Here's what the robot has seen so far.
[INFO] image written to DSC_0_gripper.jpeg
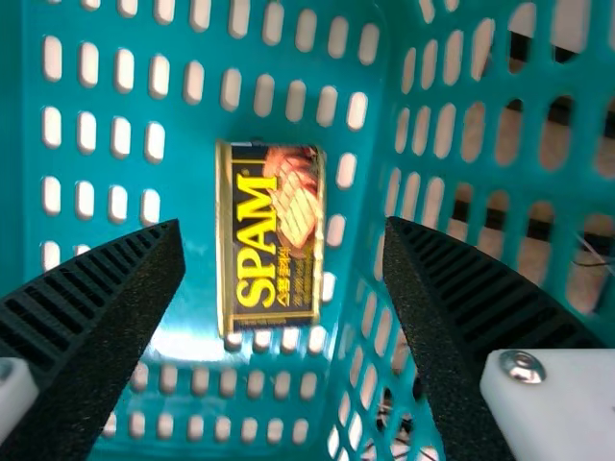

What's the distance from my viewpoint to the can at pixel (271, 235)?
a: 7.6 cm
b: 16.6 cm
b
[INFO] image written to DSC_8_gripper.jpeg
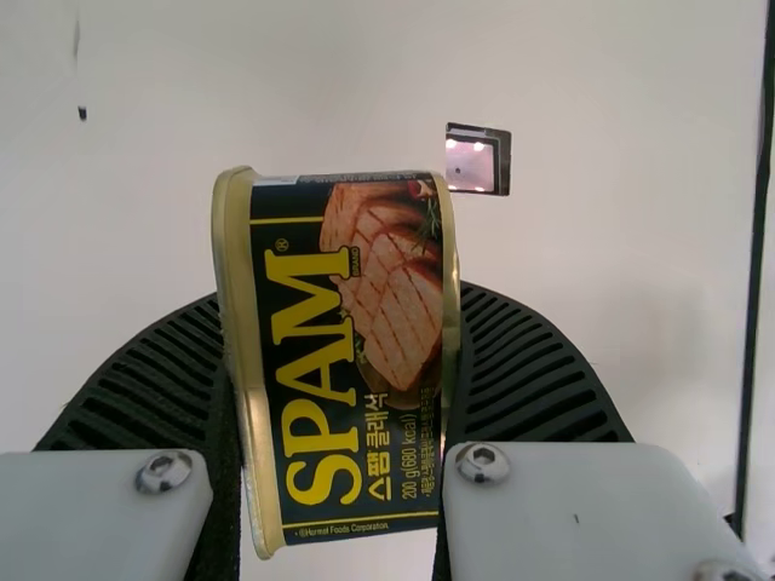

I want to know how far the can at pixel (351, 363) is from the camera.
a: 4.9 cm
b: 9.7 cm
b
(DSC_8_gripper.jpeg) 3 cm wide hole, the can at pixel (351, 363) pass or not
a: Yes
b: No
b
